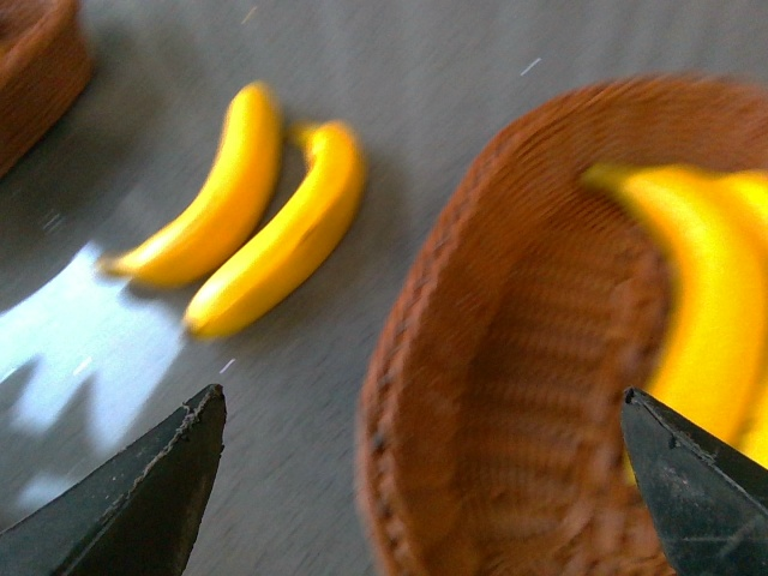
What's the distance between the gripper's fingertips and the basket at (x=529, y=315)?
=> Approximately 17.6 cm.
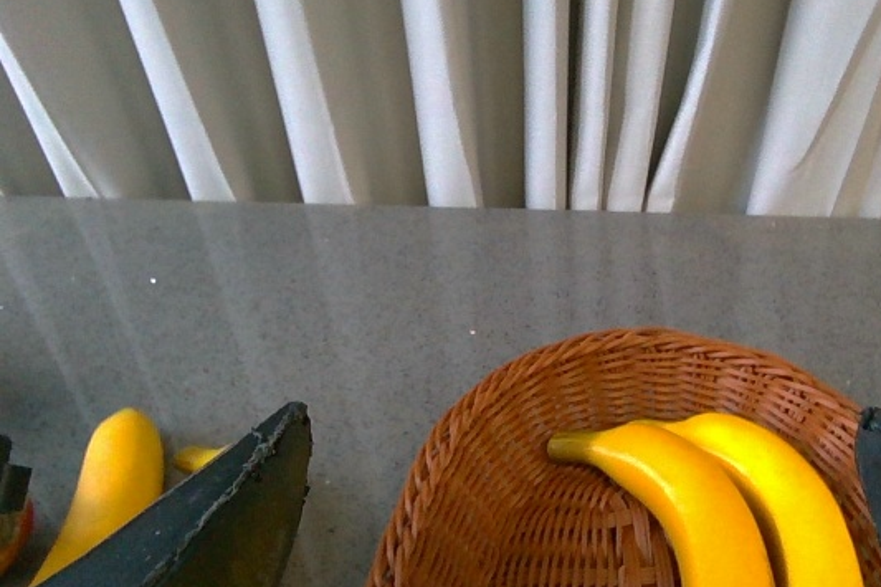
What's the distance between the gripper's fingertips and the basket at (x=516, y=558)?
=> Approximately 25.4 cm.
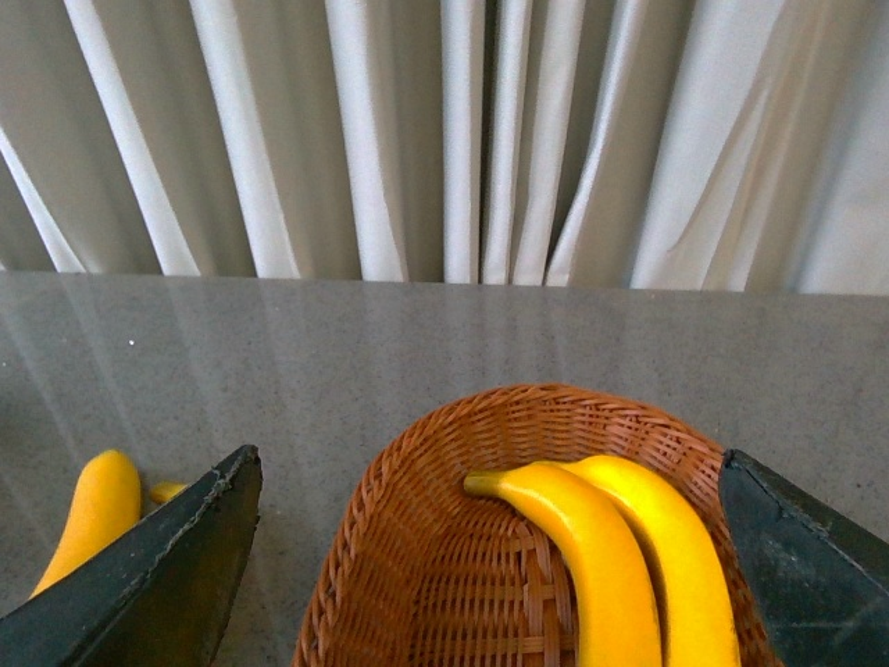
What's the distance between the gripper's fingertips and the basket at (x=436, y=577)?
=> Approximately 25.4 cm.
